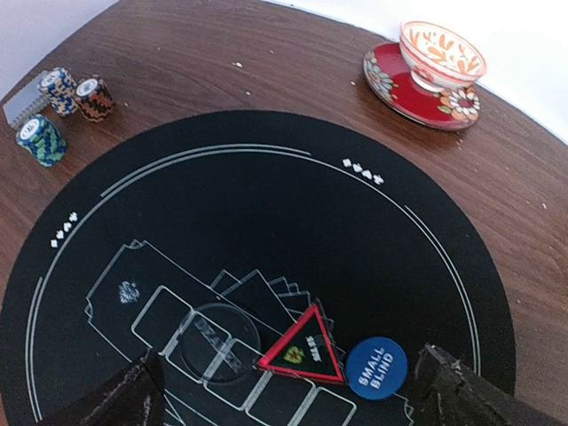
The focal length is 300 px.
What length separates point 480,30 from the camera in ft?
1.021

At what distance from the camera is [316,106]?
12.07 inches

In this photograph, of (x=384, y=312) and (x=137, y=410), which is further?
(x=384, y=312)

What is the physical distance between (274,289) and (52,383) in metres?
0.215

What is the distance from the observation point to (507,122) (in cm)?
32.8

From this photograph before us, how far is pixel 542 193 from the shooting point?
0.926 feet

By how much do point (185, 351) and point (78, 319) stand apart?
100 millimetres

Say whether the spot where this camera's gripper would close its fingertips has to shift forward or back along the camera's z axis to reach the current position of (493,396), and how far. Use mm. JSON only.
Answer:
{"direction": "back", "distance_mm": 38}

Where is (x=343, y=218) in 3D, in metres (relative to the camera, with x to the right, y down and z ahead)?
(0.046, 0.007, 0.250)

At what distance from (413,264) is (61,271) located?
30.8 cm

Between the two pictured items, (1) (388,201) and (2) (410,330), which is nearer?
(2) (410,330)

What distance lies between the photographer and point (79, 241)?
0.226 metres

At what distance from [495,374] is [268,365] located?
0.199m

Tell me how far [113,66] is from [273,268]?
350 millimetres

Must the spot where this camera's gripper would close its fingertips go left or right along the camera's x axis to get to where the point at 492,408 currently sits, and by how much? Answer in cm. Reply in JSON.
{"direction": "right", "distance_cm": 4.8}

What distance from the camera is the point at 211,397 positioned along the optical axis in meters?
0.184

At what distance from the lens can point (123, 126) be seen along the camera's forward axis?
0.286m

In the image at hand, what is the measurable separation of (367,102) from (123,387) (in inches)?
13.05

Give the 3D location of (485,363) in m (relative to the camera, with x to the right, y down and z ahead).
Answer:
(0.170, 0.132, 0.199)

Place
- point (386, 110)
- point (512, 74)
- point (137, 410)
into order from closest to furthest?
1. point (137, 410)
2. point (386, 110)
3. point (512, 74)

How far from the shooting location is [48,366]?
17.6 centimetres

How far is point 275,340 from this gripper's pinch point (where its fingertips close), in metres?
0.121

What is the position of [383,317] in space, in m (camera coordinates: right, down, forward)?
(0.074, 0.083, 0.216)

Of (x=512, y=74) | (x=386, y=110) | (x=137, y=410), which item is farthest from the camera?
(x=512, y=74)

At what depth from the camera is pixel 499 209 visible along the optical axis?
0.266 m

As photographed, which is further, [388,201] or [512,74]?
[512,74]

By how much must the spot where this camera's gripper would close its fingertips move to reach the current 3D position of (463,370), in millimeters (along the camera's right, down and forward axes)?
(50, -8, -22)
